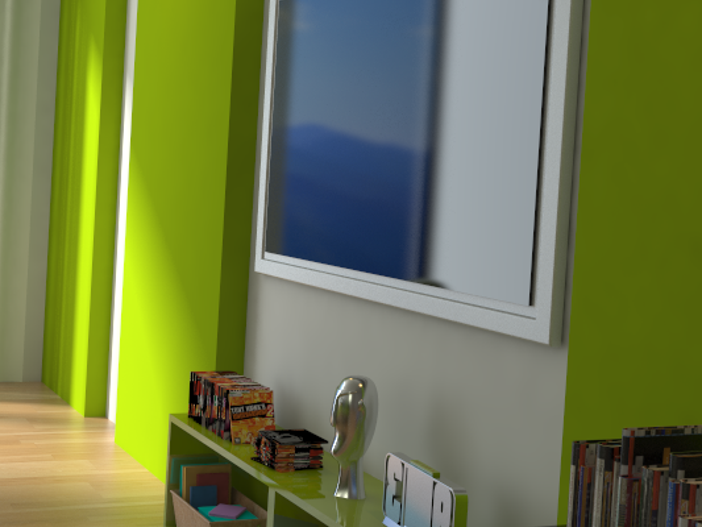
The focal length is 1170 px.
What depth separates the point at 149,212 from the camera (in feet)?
14.9

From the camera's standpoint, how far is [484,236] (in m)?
2.63

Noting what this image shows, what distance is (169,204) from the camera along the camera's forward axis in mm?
4324

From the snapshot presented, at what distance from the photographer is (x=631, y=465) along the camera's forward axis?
1.72 meters

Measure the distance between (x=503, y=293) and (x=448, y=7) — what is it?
71 cm

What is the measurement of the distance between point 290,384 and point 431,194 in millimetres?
1000

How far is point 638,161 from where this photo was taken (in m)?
2.10

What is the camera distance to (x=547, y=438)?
2.48m

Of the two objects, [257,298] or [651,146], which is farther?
[257,298]

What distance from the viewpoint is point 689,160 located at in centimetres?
199

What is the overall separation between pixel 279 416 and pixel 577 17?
174 centimetres

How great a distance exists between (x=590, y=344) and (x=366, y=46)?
1.24 m

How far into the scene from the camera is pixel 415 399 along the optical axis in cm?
294

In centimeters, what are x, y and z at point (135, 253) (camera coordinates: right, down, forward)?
(-88, -4, 468)

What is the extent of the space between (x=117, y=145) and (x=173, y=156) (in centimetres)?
106

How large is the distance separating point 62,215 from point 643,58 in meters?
4.19

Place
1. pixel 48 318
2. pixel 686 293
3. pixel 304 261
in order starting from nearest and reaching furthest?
pixel 686 293
pixel 304 261
pixel 48 318

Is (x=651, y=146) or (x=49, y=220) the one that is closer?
(x=651, y=146)

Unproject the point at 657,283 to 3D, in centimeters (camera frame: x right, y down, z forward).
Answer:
(52, 3, 205)

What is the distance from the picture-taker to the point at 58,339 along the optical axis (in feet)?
19.0

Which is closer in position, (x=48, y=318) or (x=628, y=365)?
(x=628, y=365)

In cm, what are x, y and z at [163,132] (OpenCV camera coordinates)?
(-71, -50, 440)

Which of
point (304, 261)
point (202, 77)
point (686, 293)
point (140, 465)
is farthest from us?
point (140, 465)
